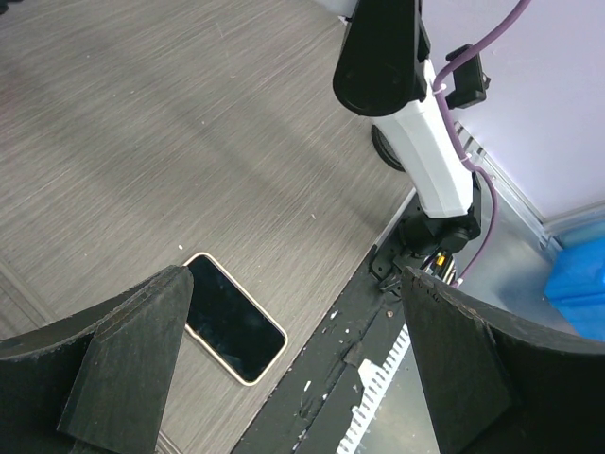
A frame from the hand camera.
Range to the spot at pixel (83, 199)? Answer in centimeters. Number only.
39.5
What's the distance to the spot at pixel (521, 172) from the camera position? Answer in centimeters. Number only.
73.9
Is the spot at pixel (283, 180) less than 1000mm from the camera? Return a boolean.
true
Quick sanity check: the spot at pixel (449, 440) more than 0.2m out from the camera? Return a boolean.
false
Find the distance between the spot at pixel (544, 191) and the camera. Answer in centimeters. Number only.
73.7
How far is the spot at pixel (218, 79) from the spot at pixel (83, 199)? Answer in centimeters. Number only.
24.6
